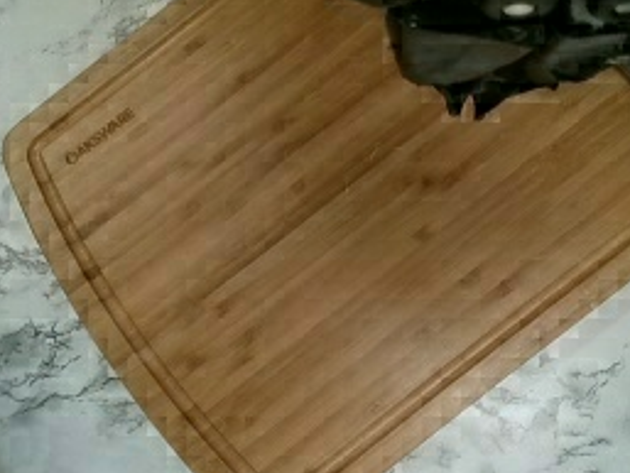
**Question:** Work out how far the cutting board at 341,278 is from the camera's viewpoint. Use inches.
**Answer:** 16.7 in.

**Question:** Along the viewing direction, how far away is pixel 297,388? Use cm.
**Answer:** 42.2 cm.

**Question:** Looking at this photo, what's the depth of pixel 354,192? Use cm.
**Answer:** 43.0 cm.

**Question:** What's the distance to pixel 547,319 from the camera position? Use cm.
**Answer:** 40.1 cm.

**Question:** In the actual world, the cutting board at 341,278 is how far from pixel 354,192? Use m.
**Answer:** 0.049 m.

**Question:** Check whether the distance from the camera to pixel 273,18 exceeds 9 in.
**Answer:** Yes.

